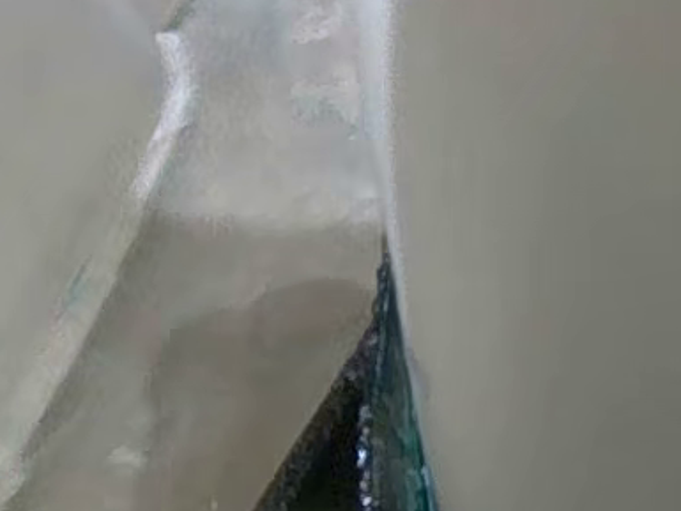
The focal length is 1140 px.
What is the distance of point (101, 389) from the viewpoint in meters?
0.32

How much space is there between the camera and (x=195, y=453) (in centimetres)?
30.7

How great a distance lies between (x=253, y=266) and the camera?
1.086 feet

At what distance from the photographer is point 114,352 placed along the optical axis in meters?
0.32

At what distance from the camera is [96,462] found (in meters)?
0.31

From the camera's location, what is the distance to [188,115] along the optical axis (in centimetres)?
35.1

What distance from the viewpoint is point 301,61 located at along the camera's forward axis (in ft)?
1.18

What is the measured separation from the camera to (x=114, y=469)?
0.31 m
